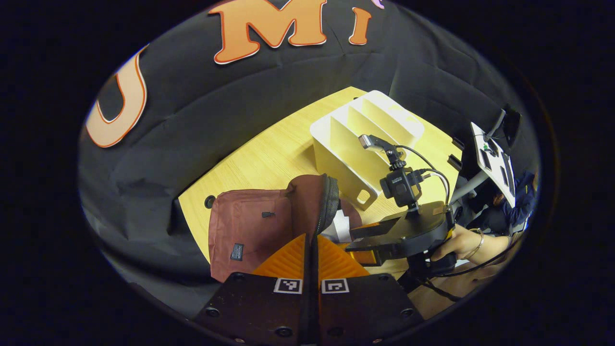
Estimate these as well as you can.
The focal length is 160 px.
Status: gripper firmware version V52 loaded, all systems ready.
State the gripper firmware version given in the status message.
The gripper firmware version is V52.
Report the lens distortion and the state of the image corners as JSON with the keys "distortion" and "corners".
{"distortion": "strong fisheye", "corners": "black"}
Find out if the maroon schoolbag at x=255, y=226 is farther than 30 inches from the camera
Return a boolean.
False
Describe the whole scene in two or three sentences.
A light wooden table holds a maroon bag and a white divided organizer, in front of a black cloth backdrop with large orange-edged letters. On the right, a person's hand holds a black gripper-like device with a camera mounted on it. The orange and black jaws of another gripper show at the bottom of the view.
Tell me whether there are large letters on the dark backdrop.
Yes, large letters are attached to the dark backdrop.
